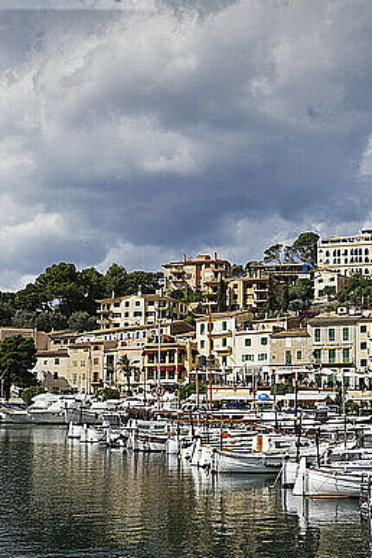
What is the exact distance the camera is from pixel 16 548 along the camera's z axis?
73.8ft

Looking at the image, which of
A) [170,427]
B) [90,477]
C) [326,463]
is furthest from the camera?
[170,427]

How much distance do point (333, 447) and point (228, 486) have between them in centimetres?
565

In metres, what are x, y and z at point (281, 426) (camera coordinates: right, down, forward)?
(6.27, 9.67, 48.41)

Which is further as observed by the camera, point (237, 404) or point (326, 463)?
point (237, 404)

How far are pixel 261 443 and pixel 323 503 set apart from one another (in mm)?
10995

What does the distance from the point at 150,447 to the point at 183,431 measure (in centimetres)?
304

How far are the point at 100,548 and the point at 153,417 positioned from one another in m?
41.2

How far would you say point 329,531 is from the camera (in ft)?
78.7

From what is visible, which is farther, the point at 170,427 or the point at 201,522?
the point at 170,427

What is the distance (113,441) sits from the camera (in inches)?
2139

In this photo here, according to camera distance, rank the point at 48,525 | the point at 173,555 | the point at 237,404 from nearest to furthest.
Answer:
the point at 173,555
the point at 48,525
the point at 237,404

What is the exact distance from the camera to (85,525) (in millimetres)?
25812

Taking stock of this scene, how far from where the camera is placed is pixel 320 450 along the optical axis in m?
35.8

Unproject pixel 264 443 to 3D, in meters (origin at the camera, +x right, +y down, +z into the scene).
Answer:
(4.21, 8.86, 39.70)

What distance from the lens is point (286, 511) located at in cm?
2774

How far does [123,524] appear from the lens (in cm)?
2592

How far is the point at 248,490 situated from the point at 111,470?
10.8 meters

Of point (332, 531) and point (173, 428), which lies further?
point (173, 428)

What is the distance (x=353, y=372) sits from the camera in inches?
3052

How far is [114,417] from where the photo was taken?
73.2 metres

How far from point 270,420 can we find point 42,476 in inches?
611

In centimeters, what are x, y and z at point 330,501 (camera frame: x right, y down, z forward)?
(571, 878, 2886)
